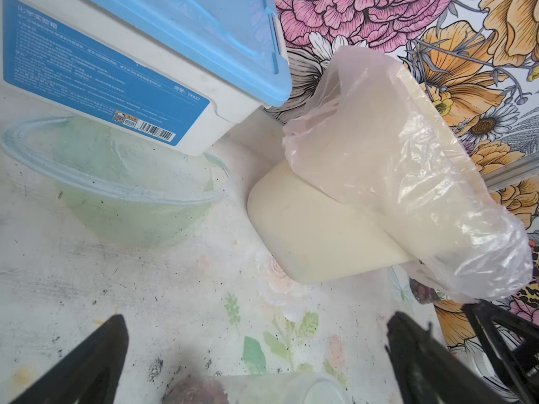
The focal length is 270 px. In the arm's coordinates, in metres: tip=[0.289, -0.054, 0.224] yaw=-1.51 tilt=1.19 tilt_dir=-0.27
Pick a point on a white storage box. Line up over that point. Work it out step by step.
White storage box: at (231, 110)
Going straight down, the gripper lands at: (106, 359)
Offset right in the picture ≈ 0.040 m
Offset up in the picture ≈ 0.231 m
Picture right, in the arm's axes = (cos(yaw), sin(yaw)) = (cos(-1.51), sin(-1.51)) = (0.061, -0.998)
Picture up, in the arm's axes = (-sin(yaw), cos(yaw)) = (0.998, 0.061)
Move = offset right × picture right + offset up × picture up = 0.040 × (0.061, -0.998) + 0.231 × (0.998, 0.061) = (0.233, -0.026) m
New position = tip + move = (0.289, -0.054) + (0.233, -0.026) = (0.522, -0.080) m
Distance to move = √(0.233² + (-0.026)²) = 0.234 m
Lined up before the move (within 0.02 m)? 0.234 ≥ 0.02, so no
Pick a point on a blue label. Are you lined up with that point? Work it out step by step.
Blue label: at (105, 70)
Going straight down, the gripper lands at: (106, 359)
Offset right in the picture ≈ -0.088 m
Offset up in the picture ≈ 0.218 m
Picture right, in the arm's axes = (cos(yaw), sin(yaw)) = (cos(-1.51), sin(-1.51)) = (0.061, -0.998)
Picture up, in the arm's axes = (-sin(yaw), cos(yaw)) = (0.998, 0.061)
Move = offset right × picture right + offset up × picture up = -0.088 × (0.061, -0.998) + 0.218 × (0.998, 0.061) = (0.212, 0.101) m
New position = tip + move = (0.289, -0.054) + (0.212, 0.101) = (0.501, 0.047) m
Distance to move = √(0.212² + 0.101²) = 0.235 m
Lined up (within 0.02 m)? 0.235 ≥ 0.02, so no
